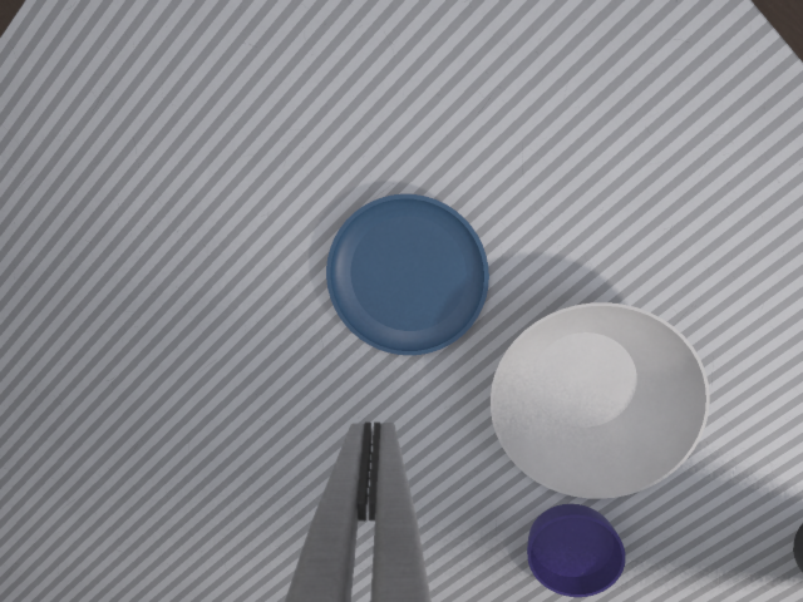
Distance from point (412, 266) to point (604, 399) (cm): 19.7
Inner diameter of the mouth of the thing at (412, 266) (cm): 12.7
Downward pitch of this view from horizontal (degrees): 75
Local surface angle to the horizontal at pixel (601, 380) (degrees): 0
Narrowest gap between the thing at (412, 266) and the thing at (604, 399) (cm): 4.1
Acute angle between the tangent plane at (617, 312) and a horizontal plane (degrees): 59
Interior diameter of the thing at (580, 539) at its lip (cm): 7.7
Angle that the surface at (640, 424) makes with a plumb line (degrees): 40
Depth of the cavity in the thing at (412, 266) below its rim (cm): 1.1
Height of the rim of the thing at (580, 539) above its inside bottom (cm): 1.9
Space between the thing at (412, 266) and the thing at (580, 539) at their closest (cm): 17.8
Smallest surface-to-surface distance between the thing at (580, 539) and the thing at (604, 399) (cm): 4.7
